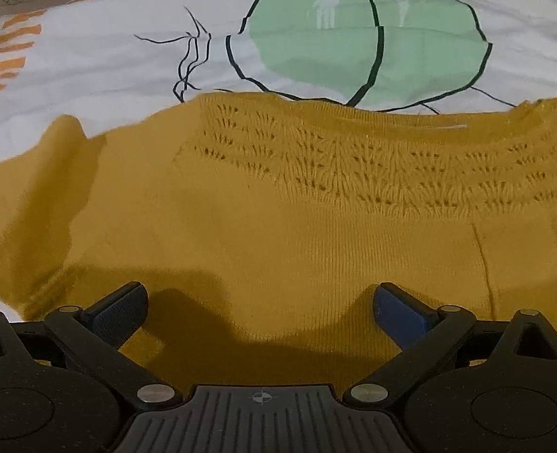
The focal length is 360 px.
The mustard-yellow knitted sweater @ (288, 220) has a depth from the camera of 6 inches.
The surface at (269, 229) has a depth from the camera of 6 inches.
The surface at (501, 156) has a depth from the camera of 7 inches.
